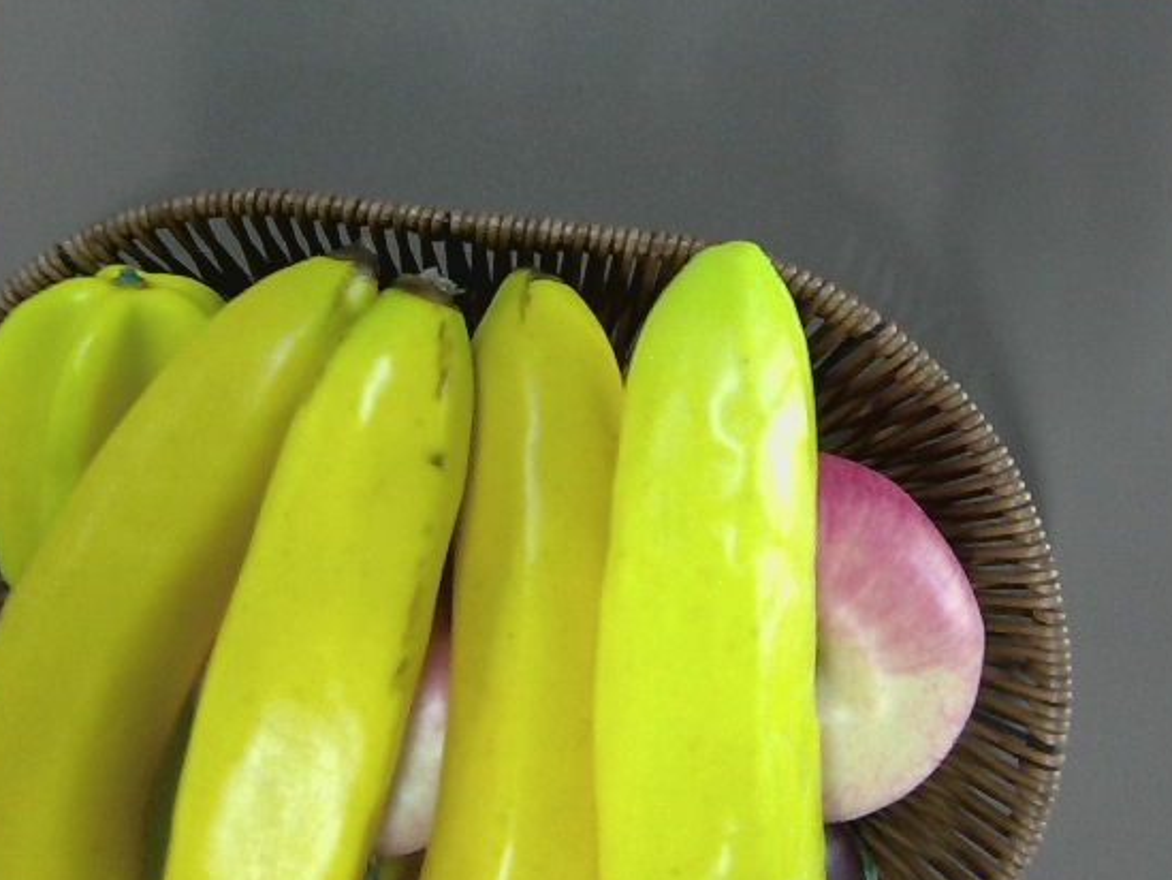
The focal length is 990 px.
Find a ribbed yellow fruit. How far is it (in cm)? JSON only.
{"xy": [353, 441], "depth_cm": 18.3}
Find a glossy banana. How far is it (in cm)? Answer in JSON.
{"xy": [701, 596], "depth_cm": 16.8}
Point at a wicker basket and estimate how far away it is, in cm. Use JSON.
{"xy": [957, 842], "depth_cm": 24.7}
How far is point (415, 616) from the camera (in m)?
0.186
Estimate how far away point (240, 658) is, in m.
0.181
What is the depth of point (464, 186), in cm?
28.6
